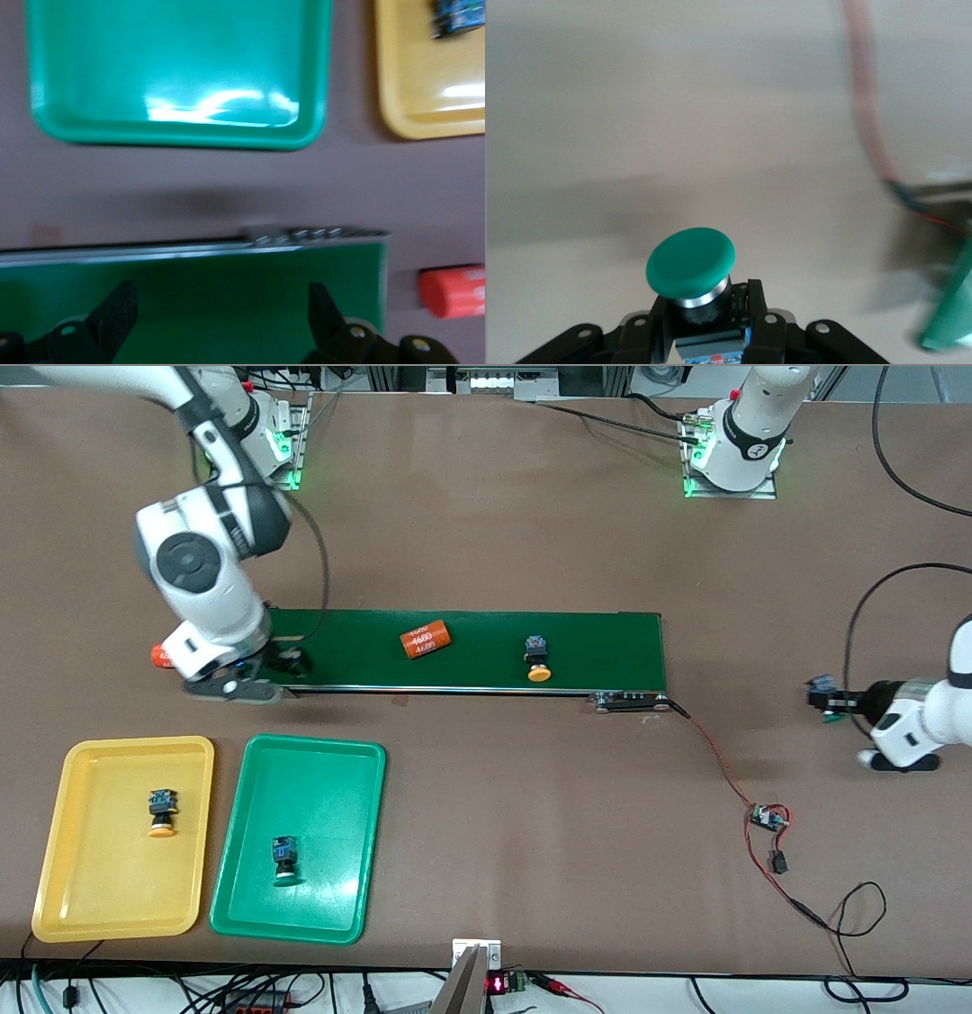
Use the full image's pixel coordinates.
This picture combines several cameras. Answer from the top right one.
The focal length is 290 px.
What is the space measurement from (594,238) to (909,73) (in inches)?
10.97

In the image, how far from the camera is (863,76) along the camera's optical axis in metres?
0.22

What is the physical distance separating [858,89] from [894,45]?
0.04m

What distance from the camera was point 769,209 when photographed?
257 millimetres

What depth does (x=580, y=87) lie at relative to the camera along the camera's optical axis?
17.7 cm

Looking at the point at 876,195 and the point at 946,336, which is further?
the point at 946,336

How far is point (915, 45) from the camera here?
218 mm

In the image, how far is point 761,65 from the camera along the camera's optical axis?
0.647ft

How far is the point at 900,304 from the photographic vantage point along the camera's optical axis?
0.38 metres

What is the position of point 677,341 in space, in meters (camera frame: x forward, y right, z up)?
(0.132, -0.025, -0.071)

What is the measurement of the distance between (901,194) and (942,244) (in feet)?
0.36

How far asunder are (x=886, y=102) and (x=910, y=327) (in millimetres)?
355

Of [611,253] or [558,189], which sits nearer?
[558,189]

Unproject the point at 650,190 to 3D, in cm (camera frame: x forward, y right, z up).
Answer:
(22.1, -6.1, -0.4)

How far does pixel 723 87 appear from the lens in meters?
0.20

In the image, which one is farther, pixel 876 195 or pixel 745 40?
pixel 876 195

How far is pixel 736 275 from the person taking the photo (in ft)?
0.94

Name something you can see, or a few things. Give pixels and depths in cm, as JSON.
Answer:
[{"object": "green-capped button", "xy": [691, 269], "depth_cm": 12.3}]
